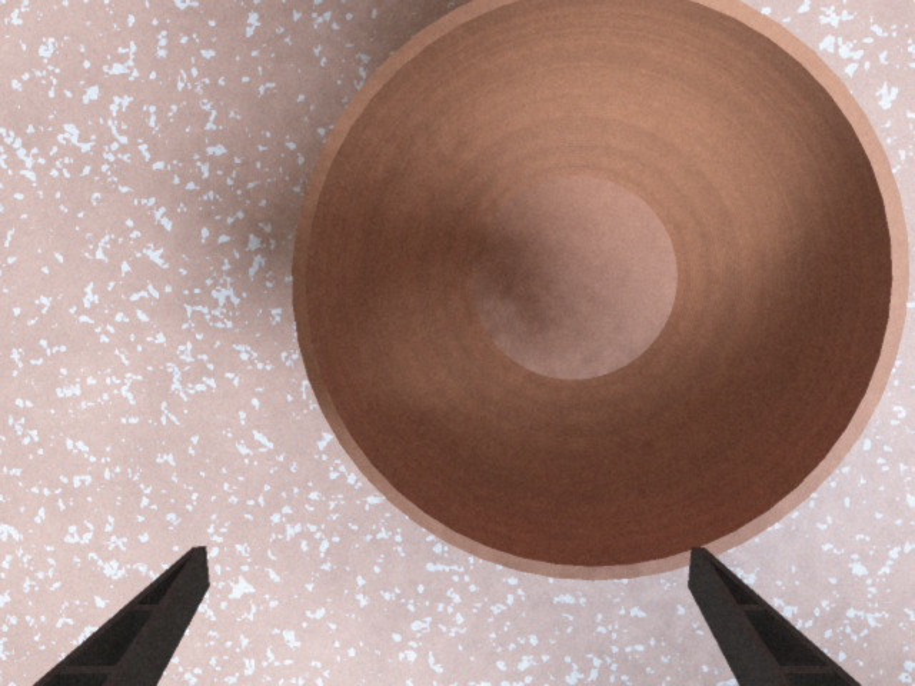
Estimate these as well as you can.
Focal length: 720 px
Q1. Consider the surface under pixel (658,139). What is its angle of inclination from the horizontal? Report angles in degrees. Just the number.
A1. 50

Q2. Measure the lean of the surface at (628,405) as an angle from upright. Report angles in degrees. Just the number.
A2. 47

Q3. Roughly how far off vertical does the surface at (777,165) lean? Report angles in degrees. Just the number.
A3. 22

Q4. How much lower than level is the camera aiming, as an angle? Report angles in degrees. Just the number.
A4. 80

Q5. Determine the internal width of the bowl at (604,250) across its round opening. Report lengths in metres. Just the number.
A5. 0.135

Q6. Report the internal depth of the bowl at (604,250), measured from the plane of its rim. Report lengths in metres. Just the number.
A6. 0.071

